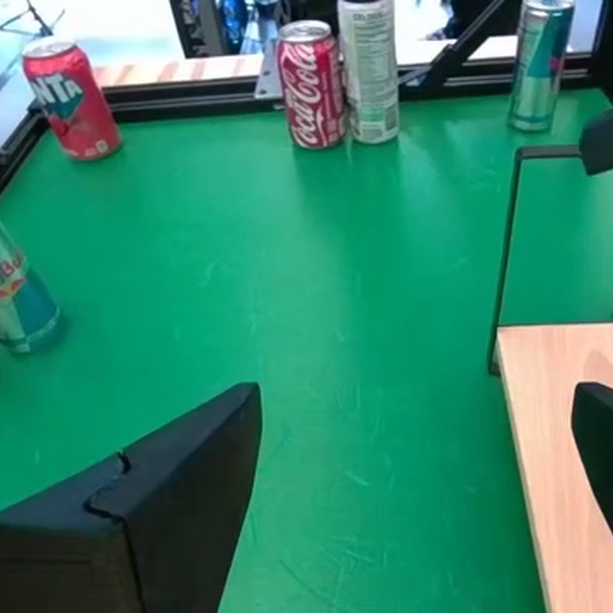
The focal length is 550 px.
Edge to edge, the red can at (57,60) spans 2.5 inches.
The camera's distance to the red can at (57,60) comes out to 22.6 inches.
